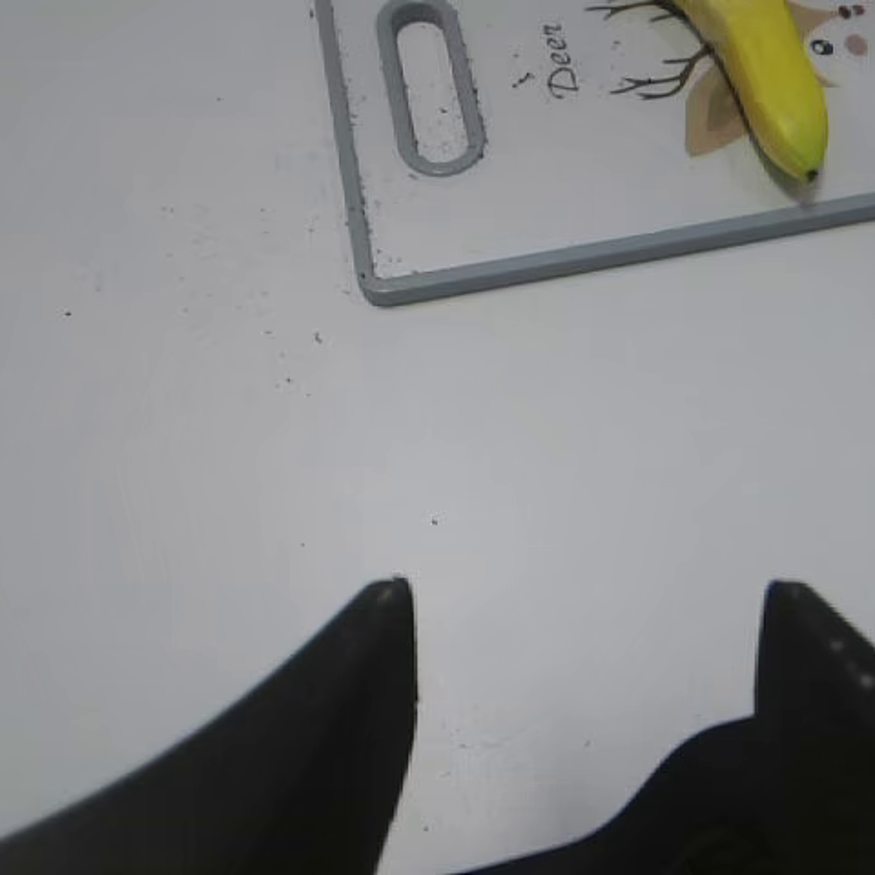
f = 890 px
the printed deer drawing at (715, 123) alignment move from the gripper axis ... 0.063 metres to the right and 0.052 metres up
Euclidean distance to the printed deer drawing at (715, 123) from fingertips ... 0.349 metres
